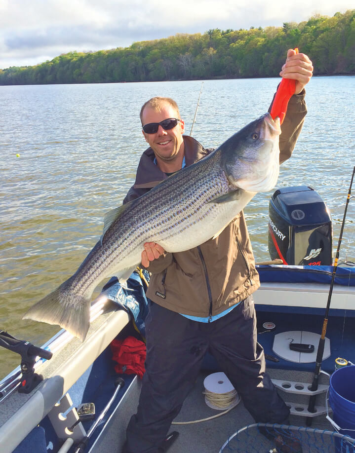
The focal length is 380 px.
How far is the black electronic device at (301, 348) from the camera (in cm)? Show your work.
Opposite edges: (289, 347), (314, 349)
Physical size ≈ 24.7 cm
Size in pixels = √((314 − 289)² + (349 − 347)²) = 25 px
Distance from the camera = focal length × physical size / size in pixels = 380 × 24.7 / 25 = 375.4 cm
